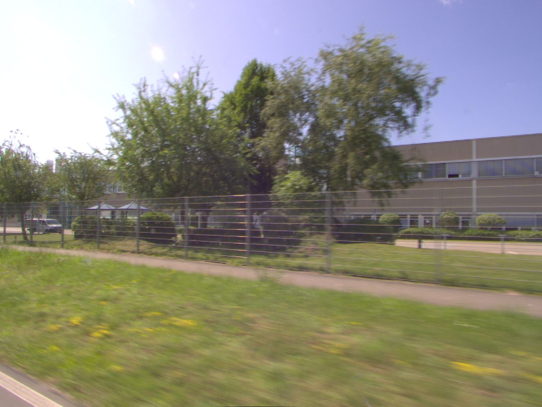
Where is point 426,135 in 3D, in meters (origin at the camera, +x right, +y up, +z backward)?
(5.85, 2.46, -12.93)

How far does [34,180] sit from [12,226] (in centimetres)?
403

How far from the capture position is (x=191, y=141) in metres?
13.3

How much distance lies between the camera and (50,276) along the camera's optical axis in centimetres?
732

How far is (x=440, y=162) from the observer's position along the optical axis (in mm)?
37091

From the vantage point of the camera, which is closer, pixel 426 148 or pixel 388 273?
pixel 388 273

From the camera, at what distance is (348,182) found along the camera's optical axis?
1409 cm

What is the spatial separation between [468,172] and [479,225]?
17.9 ft

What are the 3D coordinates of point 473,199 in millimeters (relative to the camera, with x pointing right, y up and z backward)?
(21097, 350, -35772)

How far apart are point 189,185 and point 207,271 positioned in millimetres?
6289

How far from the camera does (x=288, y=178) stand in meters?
15.0

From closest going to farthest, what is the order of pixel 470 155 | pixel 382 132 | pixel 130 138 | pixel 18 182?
pixel 382 132 → pixel 130 138 → pixel 18 182 → pixel 470 155

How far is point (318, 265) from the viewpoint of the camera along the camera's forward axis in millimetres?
9470

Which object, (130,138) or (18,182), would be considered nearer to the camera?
(130,138)

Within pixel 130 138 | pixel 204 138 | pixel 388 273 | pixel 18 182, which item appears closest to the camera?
pixel 388 273

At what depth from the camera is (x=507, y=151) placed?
3483cm

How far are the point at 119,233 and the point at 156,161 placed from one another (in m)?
5.48

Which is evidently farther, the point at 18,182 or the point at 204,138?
the point at 18,182

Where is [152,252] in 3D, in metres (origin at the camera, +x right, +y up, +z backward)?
(-4.40, -1.74, -12.08)

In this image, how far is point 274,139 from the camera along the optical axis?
14986 mm

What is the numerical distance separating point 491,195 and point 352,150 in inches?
1159

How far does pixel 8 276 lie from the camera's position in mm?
7562

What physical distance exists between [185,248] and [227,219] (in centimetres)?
194
